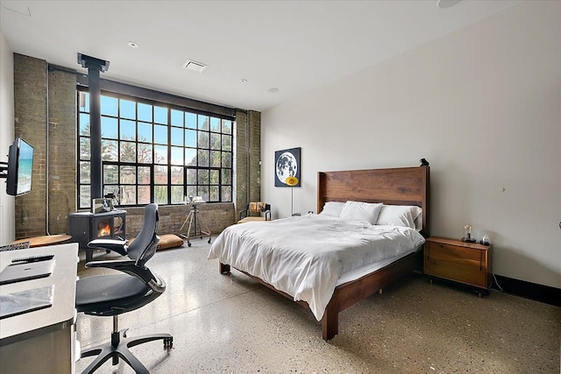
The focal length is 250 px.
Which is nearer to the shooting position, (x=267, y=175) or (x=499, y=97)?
(x=499, y=97)

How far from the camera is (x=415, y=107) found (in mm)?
3635

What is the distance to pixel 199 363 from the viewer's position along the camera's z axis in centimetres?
173

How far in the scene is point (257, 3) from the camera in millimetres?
2717

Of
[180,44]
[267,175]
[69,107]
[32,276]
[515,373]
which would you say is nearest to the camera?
[32,276]

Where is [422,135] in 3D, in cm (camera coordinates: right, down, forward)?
(207, -75, 357)

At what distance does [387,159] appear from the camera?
13.1 feet

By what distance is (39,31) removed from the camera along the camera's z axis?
3.25 metres

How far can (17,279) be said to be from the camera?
46.5 inches

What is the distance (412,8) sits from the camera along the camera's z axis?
2.78m

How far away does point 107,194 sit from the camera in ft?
15.7

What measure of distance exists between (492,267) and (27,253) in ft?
14.7

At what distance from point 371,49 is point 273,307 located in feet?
12.3

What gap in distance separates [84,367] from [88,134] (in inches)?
173

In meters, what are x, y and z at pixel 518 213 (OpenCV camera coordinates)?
(2.69, 0.30, 2.78)

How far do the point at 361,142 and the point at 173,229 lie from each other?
4.40 metres

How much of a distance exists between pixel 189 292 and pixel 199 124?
4.32 meters

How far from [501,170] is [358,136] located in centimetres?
205

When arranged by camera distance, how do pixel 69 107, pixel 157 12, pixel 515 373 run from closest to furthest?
pixel 515 373 < pixel 157 12 < pixel 69 107

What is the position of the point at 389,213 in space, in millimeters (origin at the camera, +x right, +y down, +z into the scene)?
(1574, 379, 3541)

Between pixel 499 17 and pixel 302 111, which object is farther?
pixel 302 111

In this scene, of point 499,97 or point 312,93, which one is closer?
point 499,97

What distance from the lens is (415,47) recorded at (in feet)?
11.8
